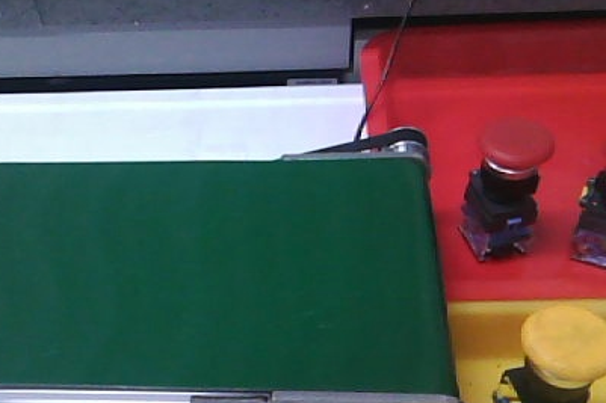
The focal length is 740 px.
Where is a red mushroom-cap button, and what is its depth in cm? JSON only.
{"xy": [517, 144], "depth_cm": 38.3}
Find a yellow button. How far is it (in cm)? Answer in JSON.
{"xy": [570, 346], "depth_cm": 30.3}
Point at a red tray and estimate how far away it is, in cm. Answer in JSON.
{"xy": [594, 76], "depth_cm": 53.9}
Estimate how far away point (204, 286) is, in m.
0.350
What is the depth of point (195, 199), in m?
0.388
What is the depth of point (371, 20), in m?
0.525
